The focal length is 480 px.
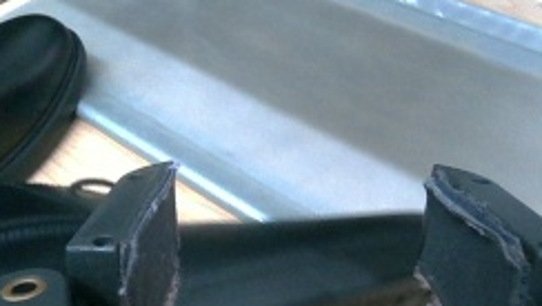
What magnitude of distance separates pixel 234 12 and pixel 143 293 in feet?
1.121

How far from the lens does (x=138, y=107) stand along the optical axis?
1.034 ft

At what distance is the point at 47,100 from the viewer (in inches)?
11.24

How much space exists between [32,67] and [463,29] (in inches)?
11.99

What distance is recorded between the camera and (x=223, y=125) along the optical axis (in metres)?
0.306

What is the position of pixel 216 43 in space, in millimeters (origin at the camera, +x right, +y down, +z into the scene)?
(-41, -81, 363)

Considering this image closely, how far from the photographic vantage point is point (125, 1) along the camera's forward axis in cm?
40.0

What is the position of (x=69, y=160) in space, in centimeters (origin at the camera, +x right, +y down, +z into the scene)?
(-12.2, 0.5, 28.8)

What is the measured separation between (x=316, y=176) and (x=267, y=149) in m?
0.035

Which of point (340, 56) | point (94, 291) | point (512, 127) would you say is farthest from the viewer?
point (340, 56)

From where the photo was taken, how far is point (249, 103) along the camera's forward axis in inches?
12.59

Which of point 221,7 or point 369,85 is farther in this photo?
point 221,7

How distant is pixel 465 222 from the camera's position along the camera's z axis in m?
0.087

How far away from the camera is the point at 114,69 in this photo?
34.0cm

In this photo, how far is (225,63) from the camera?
13.68 inches

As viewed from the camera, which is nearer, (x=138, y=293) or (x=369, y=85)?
(x=138, y=293)

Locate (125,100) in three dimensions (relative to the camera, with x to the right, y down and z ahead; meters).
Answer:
(-0.097, -0.034, 0.319)

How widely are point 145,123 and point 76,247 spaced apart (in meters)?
0.245

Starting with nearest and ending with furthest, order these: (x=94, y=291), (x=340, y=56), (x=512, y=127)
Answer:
(x=94, y=291), (x=512, y=127), (x=340, y=56)

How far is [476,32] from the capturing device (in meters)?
0.376

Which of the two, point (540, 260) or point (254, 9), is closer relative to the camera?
point (540, 260)

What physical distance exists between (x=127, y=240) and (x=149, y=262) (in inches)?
0.48

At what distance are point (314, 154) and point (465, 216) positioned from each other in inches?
8.04
